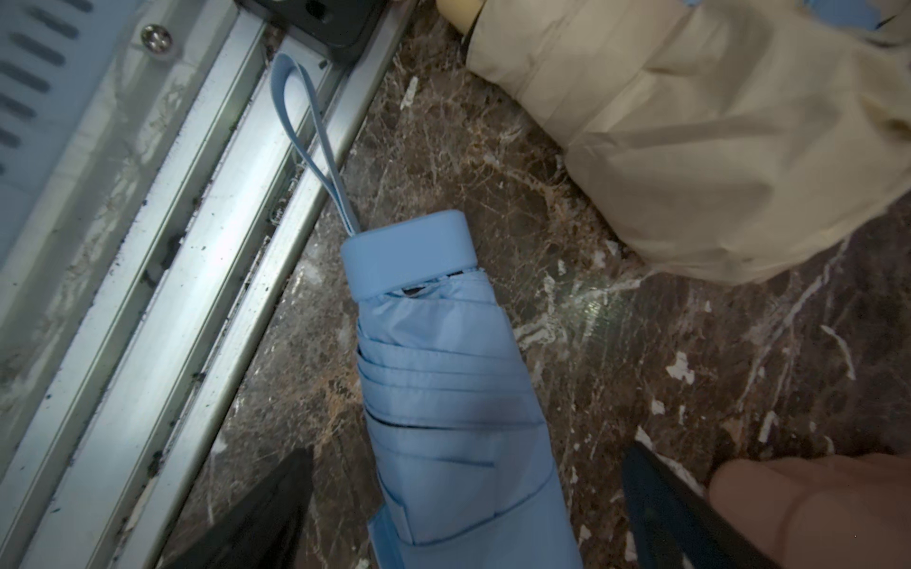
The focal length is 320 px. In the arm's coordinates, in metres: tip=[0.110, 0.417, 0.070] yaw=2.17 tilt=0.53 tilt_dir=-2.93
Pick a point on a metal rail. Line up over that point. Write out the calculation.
Metal rail: at (147, 246)
Where the gripper would land: (452, 435)
Error right in the picture ≈ -0.121 m
Error up in the picture ≈ 0.066 m
Picture right, in the arm's axes = (cos(yaw), sin(yaw)) = (cos(2.17), sin(2.17)) = (-0.564, 0.826)
Picture up, in the arm's axes = (-sin(yaw), cos(yaw)) = (-0.826, -0.564)
Move = error right * picture right + error up * picture up = -0.121 * (-0.564, 0.826) + 0.066 * (-0.826, -0.564) = (0.014, -0.137) m
Goal = tip + move = (0.110, 0.417) + (0.014, -0.137) = (0.124, 0.280) m
Length of the move = sqrt(0.014^2 + (-0.137)^2) = 0.138 m
Lined up to begin with (within 0.02 m)? 0.138 >= 0.02, so no
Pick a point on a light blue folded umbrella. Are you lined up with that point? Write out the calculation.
Light blue folded umbrella: at (443, 374)
Where the gripper would land: (452, 435)
Error right in the picture ≈ -0.003 m
Error up in the picture ≈ 0.020 m
Picture right, in the arm's axes = (cos(yaw), sin(yaw)) = (cos(2.17), sin(2.17)) = (-0.564, 0.826)
Picture up, in the arm's axes = (-sin(yaw), cos(yaw)) = (-0.826, -0.564)
Move = error right * picture right + error up * picture up = -0.003 * (-0.564, 0.826) + 0.020 * (-0.826, -0.564) = (-0.015, -0.014) m
Goal = tip + move = (0.110, 0.417) + (-0.015, -0.014) = (0.095, 0.403) m
Length of the move = sqrt((-0.015)^2 + (-0.014)^2) = 0.021 m
Lined up (within 0.02 m)? 0.021 >= 0.02, so no
